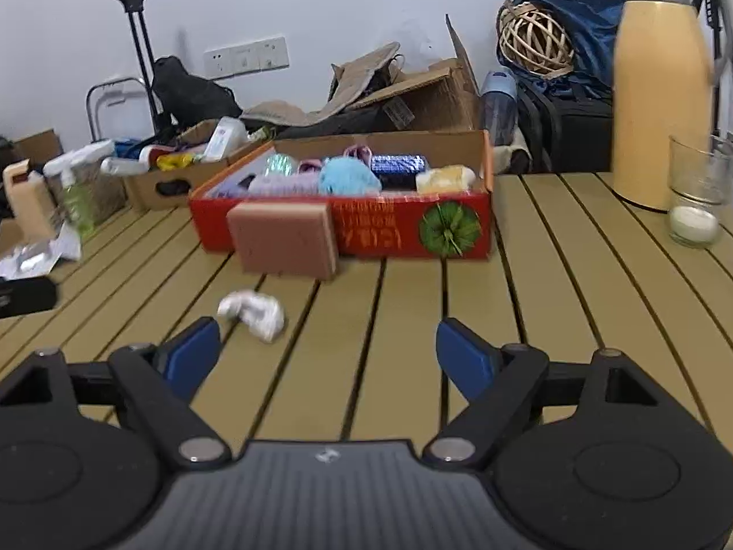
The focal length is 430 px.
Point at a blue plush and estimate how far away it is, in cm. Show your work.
Location: (345, 175)
Edge pixels: (319, 176), (375, 176)
Size in pixels = 375 - 319 = 56 px
Physical size: about 6.8 cm
Distance = focal length * physical size / size in pixels = 430 * 6.8 / 56 = 52.2 cm
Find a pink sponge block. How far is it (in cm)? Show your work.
Location: (275, 238)
Edge pixels: (232, 240), (336, 241)
Size in pixels = sqrt((336 - 232)^2 + (241 - 240)^2) = 104 px
Physical size: about 10.1 cm
Distance = focal length * physical size / size in pixels = 430 * 10.1 / 104 = 41.8 cm
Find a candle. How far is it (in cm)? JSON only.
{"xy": [693, 225], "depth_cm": 31.2}
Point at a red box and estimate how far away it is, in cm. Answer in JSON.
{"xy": [402, 225], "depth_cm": 38.5}
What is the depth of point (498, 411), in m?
0.067
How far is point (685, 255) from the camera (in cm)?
30.9
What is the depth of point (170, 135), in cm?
95.8
